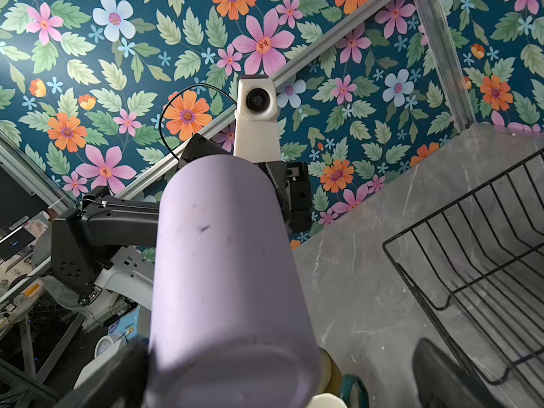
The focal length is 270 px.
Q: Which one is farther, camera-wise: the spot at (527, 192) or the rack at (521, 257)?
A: The farther one is the spot at (527, 192).
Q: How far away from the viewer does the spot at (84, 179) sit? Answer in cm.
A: Depth: 73.0 cm.
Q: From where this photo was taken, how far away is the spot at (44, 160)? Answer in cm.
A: 70.0 cm, roughly.
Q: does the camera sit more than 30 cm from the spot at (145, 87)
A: Yes
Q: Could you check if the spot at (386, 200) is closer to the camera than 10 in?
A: No
